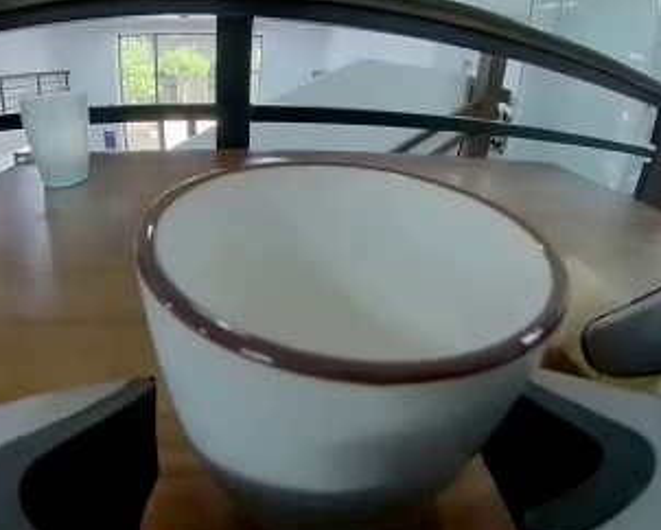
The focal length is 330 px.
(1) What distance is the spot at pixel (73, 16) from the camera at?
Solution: ~34.4 cm
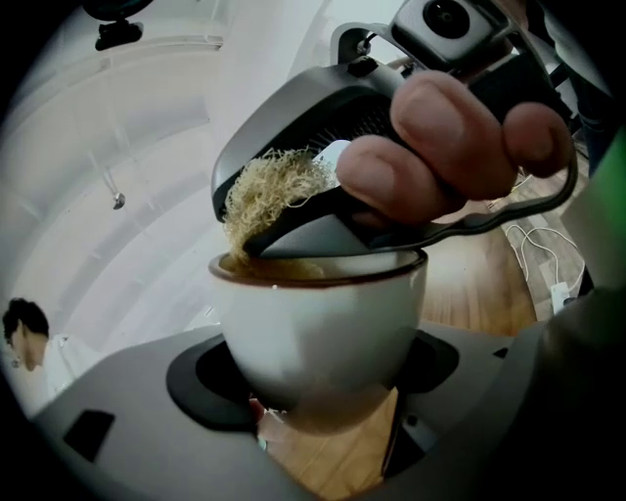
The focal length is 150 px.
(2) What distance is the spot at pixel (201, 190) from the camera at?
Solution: ~269.7 cm
